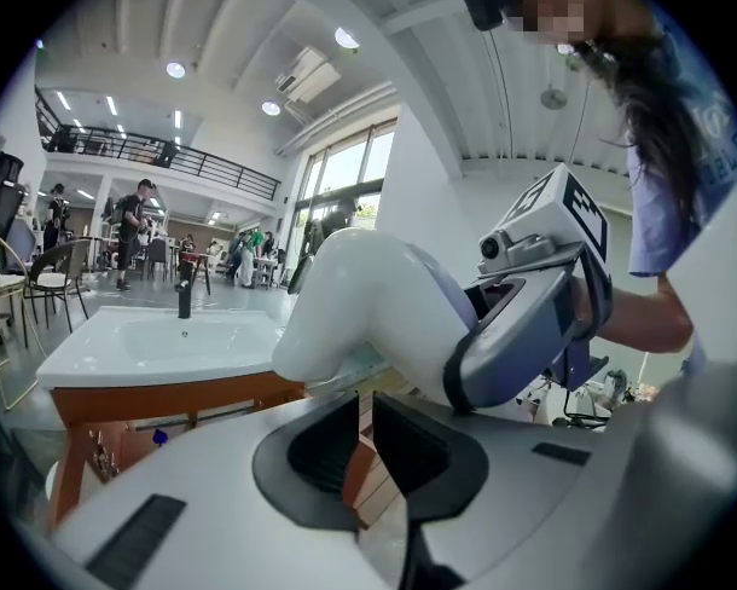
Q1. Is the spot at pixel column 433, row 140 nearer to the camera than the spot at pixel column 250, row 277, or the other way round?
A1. The spot at pixel column 433, row 140.

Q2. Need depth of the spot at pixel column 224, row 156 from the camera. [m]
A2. About 3.89 meters.

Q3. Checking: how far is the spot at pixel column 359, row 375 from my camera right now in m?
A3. About 1.41 meters.

